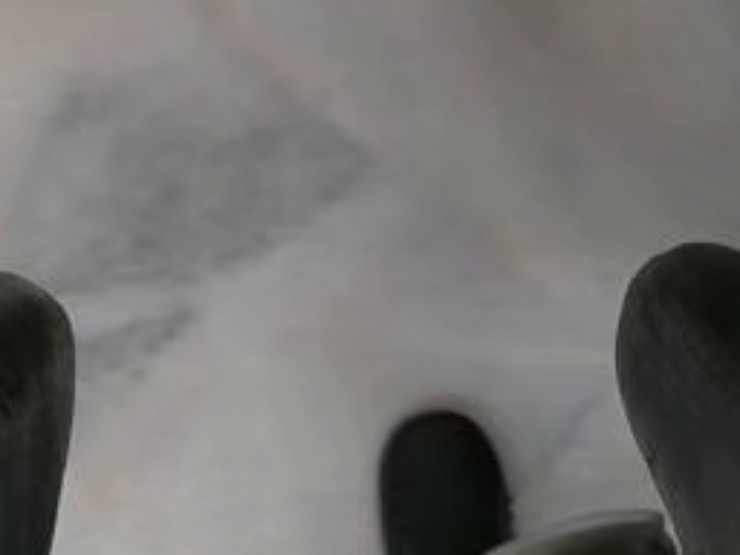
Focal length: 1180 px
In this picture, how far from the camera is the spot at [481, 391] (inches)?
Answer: about 25.6 in
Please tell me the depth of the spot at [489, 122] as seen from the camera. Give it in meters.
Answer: about 0.656 m
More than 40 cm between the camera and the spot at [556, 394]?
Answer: yep
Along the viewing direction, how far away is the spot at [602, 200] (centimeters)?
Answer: about 65.5 cm
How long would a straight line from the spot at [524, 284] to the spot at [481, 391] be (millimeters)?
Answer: about 63 mm
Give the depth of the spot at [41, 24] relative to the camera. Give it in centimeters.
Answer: about 65.9 cm
